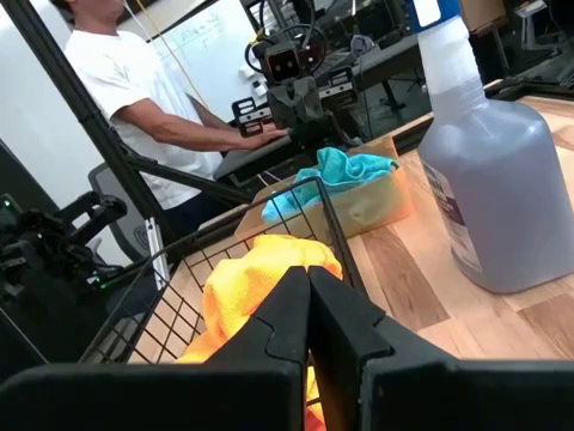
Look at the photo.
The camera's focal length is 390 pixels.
Measured from the camera, point (359, 41) is 1.339 m away.
Measured from the camera, point (46, 261) is 0.765 m away.
Measured from the camera, point (258, 47) is 0.603 m away.
Measured from the camera, point (524, 58) is 3.066 m away.
